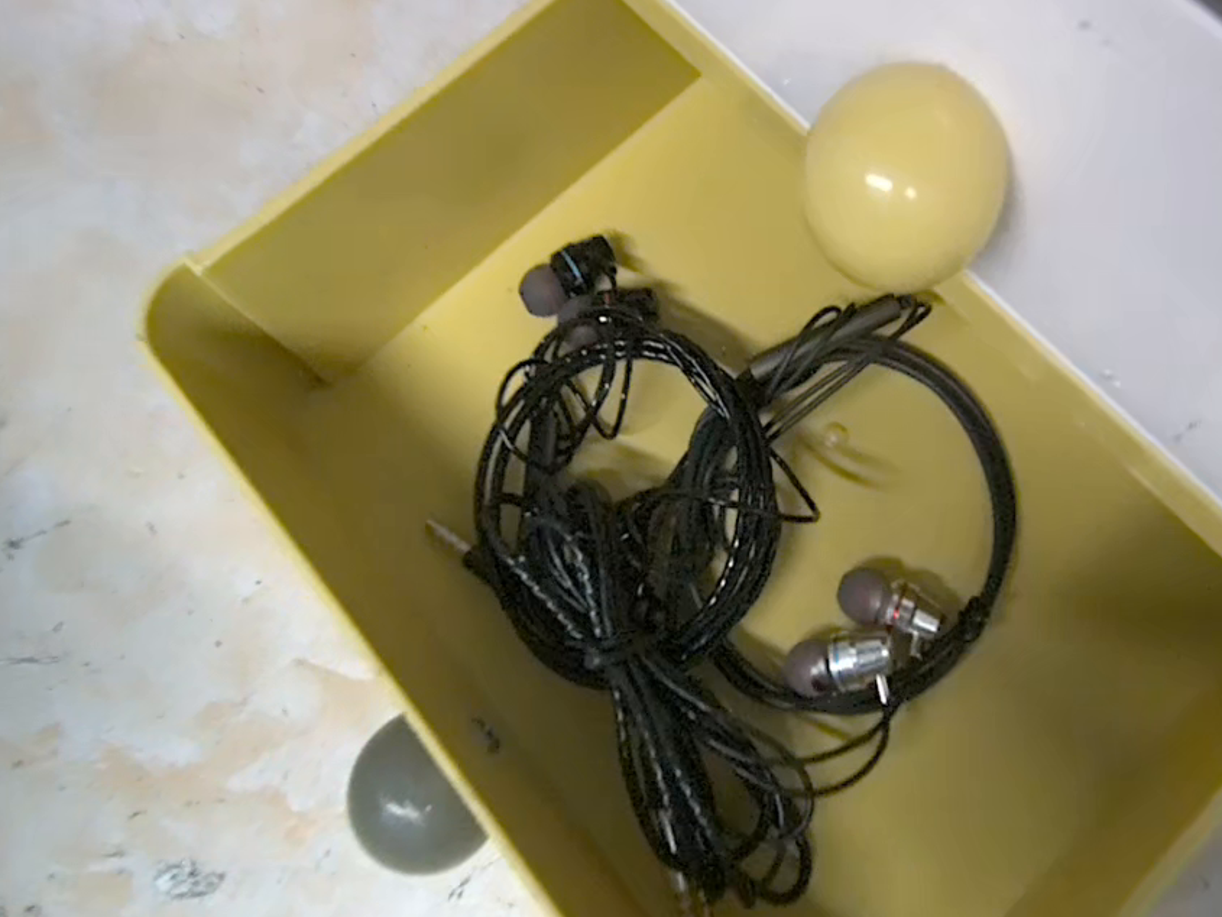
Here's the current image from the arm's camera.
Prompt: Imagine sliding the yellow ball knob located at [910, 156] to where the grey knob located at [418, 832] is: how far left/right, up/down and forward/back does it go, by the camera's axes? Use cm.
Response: left: 7.9 cm, down: 9.7 cm and forward: 4.9 cm

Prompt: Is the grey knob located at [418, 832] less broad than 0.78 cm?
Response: no

